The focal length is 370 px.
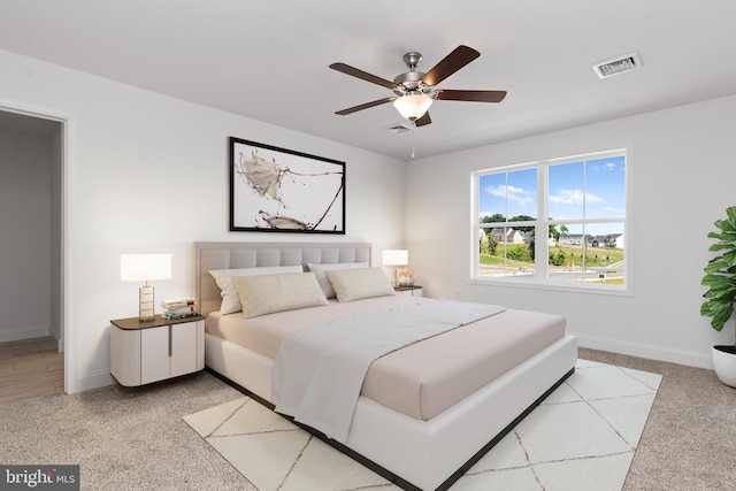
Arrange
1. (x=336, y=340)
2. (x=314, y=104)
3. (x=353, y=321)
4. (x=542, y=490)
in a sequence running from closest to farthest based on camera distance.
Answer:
(x=542, y=490) < (x=336, y=340) < (x=353, y=321) < (x=314, y=104)

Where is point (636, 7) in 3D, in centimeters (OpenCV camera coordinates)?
(152, -135, 212)

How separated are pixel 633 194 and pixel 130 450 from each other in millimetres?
4934

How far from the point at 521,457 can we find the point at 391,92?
9.48 ft

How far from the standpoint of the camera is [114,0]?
2104mm

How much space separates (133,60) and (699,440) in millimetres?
4631

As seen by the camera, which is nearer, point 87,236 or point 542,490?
point 542,490

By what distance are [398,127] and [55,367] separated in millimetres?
4194

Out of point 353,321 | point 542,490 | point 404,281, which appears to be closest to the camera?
point 542,490

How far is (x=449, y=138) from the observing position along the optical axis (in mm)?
4750

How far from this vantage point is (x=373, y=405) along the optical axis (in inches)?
78.9

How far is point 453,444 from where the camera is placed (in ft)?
6.20

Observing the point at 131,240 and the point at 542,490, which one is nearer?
the point at 542,490

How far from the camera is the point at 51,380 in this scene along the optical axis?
327 centimetres

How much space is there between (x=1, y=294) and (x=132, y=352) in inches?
117

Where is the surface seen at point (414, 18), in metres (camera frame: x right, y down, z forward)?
(0.28, -1.35, 2.23)

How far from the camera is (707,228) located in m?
3.61

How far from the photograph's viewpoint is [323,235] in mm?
4852

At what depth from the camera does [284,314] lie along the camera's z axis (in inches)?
127

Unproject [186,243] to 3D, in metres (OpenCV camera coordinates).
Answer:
(-1.75, -0.02, 3.61)

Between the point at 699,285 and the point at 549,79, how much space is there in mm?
2543

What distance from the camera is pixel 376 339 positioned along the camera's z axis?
94.6 inches

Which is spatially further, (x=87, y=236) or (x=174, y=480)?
(x=87, y=236)
